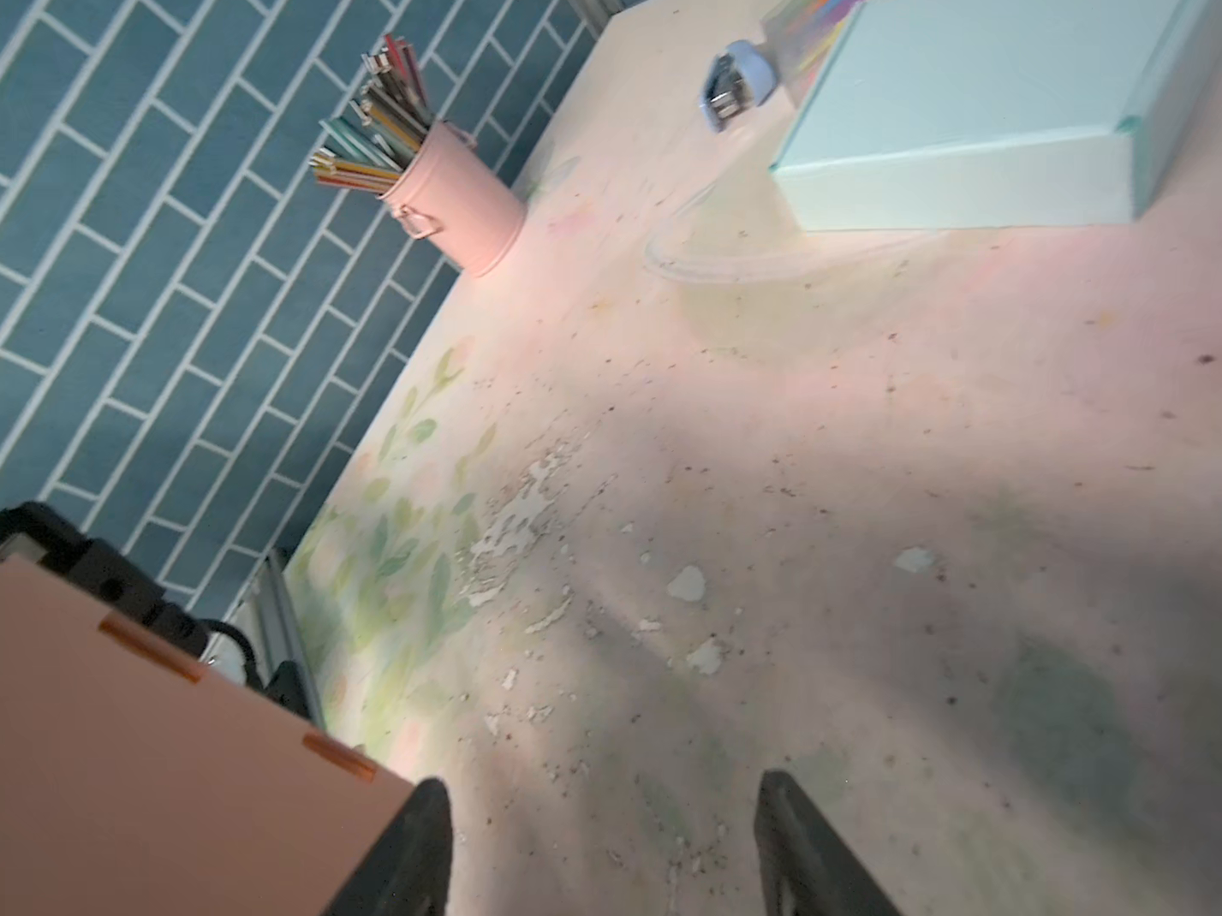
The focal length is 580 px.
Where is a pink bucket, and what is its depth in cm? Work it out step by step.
Pixel: (452, 205)
Endpoints: (418, 238), (491, 171)
Size in the image = sqrt((491 - 418)**2 + (238 - 171)**2) = 99 px
Real size ~ 9.5 cm
Depth = focal length * real size / size in the image = 580 * 9.5 / 99 = 55.7 cm
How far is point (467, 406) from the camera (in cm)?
51.7
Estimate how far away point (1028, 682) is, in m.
0.185
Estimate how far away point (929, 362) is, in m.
0.250
